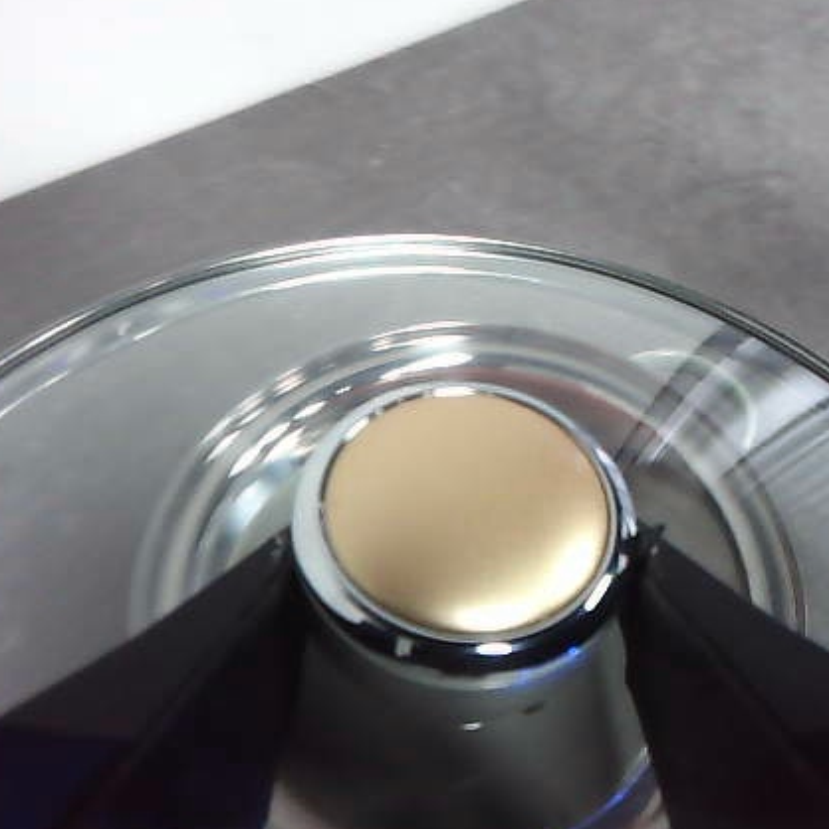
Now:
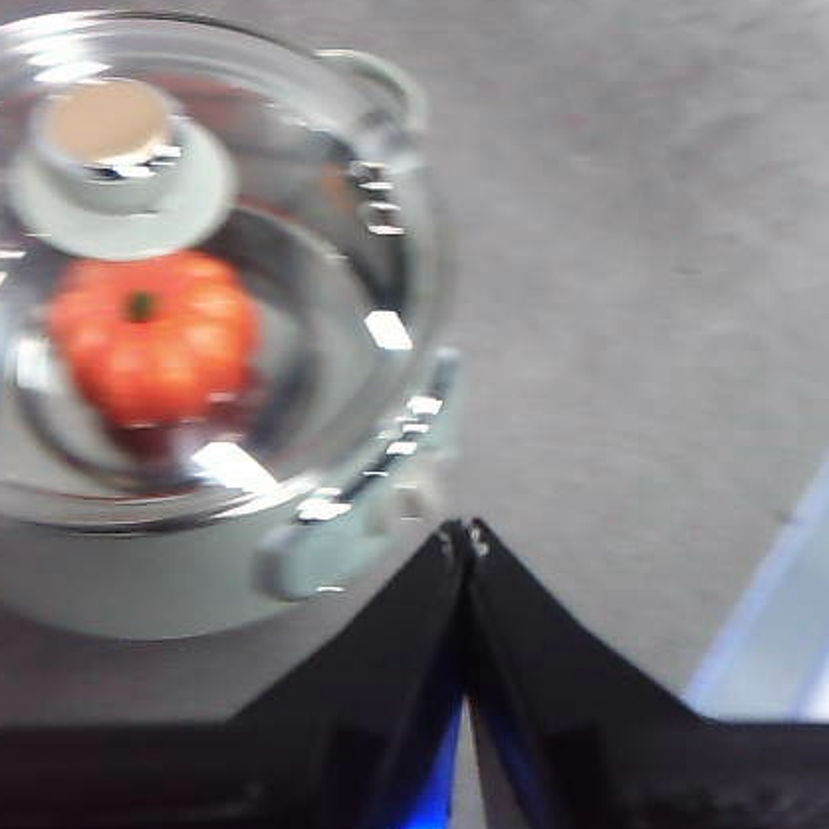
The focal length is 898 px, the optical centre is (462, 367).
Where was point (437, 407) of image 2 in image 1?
hidden
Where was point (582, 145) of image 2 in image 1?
out of view
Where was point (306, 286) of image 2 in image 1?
hidden
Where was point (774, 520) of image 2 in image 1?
out of view
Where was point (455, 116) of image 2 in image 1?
hidden
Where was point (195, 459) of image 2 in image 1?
hidden
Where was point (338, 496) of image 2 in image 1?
out of view
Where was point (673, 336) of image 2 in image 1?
out of view
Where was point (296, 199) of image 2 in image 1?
hidden
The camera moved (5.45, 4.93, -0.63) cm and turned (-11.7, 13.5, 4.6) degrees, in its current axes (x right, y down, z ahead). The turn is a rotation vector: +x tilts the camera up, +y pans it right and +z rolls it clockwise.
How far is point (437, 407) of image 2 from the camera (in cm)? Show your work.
In image 1: hidden, so can't triangulate
Depth by eye ≈ 35.7 cm
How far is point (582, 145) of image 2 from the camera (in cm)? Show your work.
In image 1: out of view, so can't triangulate
Depth by eye ≈ 59.8 cm
